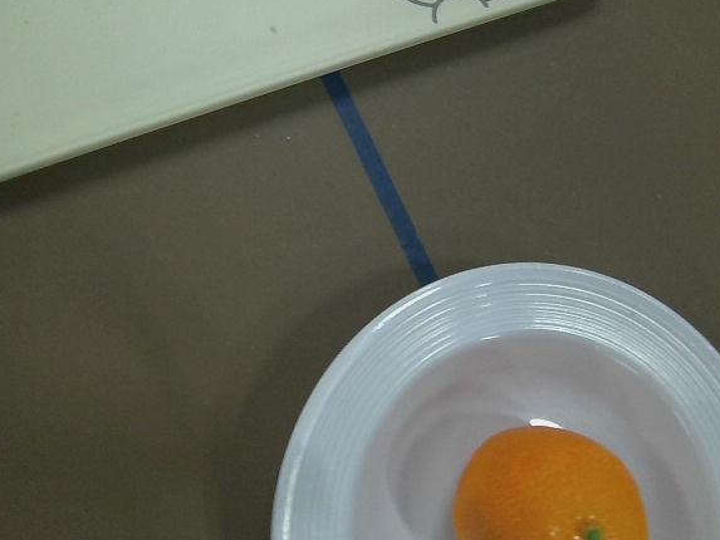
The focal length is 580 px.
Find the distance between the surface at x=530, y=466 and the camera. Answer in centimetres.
Approximately 22.3 centimetres.
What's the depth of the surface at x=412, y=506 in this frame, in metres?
Roughly 0.238 metres.
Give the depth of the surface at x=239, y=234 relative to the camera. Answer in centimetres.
Around 26.2 centimetres.
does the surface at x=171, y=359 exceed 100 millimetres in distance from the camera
yes
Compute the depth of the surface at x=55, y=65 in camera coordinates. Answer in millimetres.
I'd say 259 millimetres.
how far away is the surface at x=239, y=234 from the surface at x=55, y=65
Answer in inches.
Around 4.3 inches.
